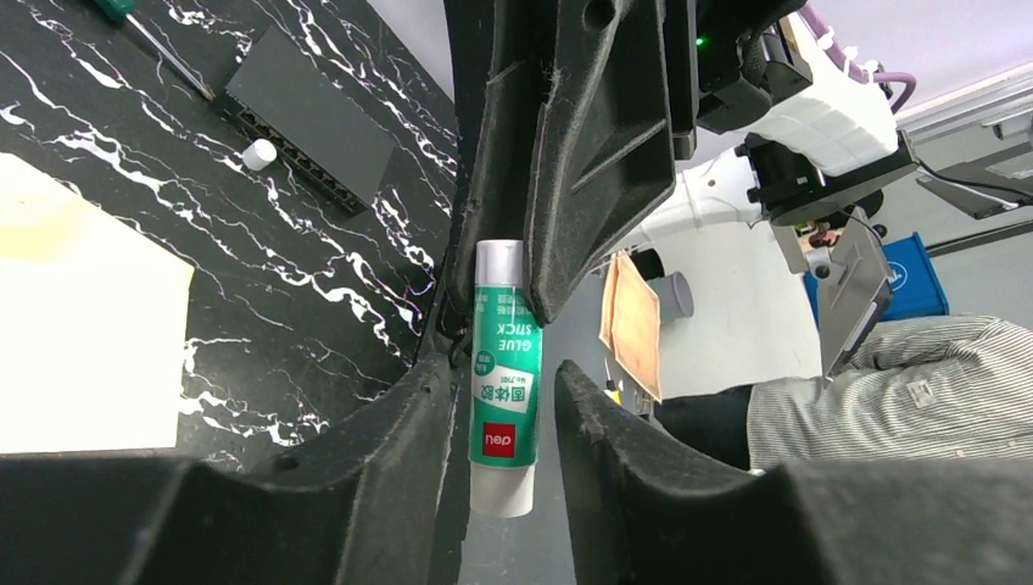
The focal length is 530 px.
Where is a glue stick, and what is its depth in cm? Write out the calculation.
Position in the image: (507, 332)
Endpoints: (502, 517), (510, 240)
Apparent size = sqrt((510 - 502)**2 + (517 - 240)**2) = 277 px
Actual size ~ 7.3 cm
Distance = focal length * actual size / apparent size = 530 * 7.3 / 277 = 14.0 cm
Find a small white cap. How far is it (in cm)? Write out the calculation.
Position in the image: (500, 484)
Endpoints: (471, 489), (533, 491)
Apparent size = sqrt((533 - 471)**2 + (491 - 489)**2) = 62 px
Actual size ~ 1.7 cm
Distance = focal length * actual size / apparent size = 530 * 1.7 / 62 = 14.5 cm
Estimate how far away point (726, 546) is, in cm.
4.2
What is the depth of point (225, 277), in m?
0.407
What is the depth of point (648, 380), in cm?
101.3
